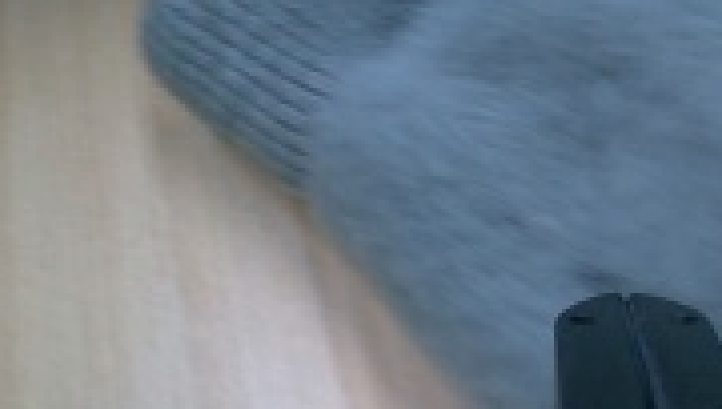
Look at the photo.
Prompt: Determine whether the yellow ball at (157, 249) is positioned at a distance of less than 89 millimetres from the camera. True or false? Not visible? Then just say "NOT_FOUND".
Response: NOT_FOUND

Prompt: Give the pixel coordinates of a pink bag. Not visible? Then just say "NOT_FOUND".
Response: NOT_FOUND

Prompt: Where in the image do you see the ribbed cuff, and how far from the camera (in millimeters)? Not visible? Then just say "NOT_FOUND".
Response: (254, 14), 197 millimetres

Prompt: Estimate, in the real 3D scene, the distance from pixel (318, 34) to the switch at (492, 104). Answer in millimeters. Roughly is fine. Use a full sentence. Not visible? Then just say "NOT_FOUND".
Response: NOT_FOUND

